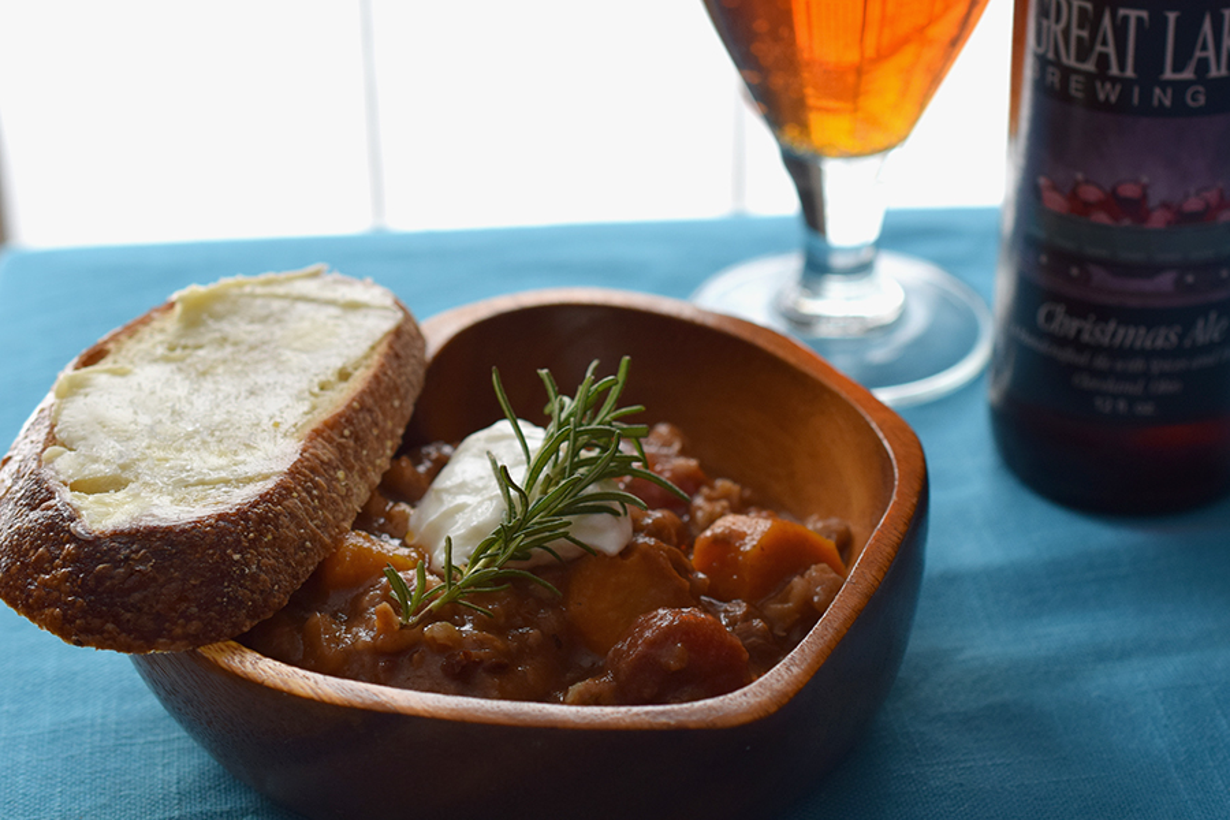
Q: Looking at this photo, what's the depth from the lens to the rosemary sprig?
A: About 350mm from the camera.
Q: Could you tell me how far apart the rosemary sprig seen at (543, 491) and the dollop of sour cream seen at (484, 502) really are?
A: Looks like 11mm.
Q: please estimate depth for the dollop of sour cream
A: 353mm, roughly.
